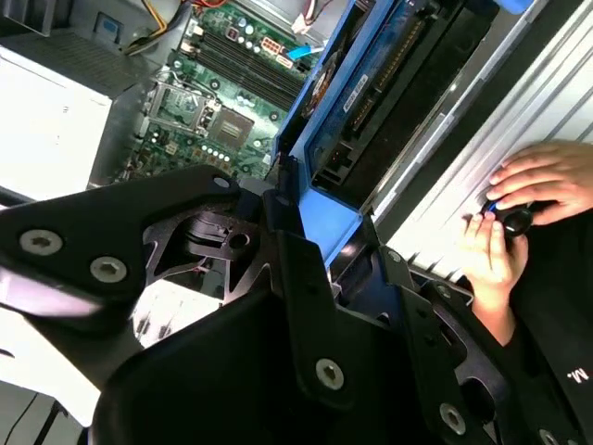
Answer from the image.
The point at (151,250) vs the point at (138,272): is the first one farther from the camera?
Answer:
Yes
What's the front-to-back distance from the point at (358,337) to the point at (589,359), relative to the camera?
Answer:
500 millimetres
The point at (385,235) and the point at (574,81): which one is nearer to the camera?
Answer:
The point at (385,235)
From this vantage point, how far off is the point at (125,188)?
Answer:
86 millimetres
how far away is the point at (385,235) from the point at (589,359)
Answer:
509 millimetres
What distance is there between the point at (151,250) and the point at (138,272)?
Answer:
21 millimetres
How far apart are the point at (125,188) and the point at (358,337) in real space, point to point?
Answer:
64 millimetres
